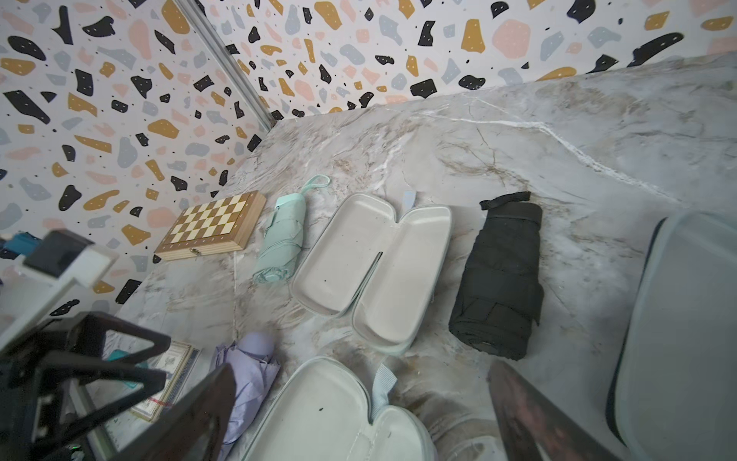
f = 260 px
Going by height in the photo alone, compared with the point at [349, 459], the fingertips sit higher.
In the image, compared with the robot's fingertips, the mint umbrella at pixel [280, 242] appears higher.
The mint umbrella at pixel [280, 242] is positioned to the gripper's left.
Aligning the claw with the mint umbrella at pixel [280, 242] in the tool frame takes 5.1 in left and 4.2 in down.
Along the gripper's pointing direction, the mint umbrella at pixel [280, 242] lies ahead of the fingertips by 11.1 in.
